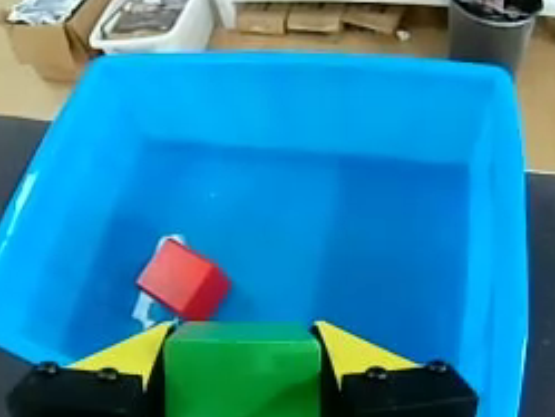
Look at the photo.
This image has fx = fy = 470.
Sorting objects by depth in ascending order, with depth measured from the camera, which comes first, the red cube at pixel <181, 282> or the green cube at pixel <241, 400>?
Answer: The green cube
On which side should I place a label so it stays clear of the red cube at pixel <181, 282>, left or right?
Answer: Right
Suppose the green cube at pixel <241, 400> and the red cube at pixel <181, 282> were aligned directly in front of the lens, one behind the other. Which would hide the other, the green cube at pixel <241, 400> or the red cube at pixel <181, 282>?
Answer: The green cube
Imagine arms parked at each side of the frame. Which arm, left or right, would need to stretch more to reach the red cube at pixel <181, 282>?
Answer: Right
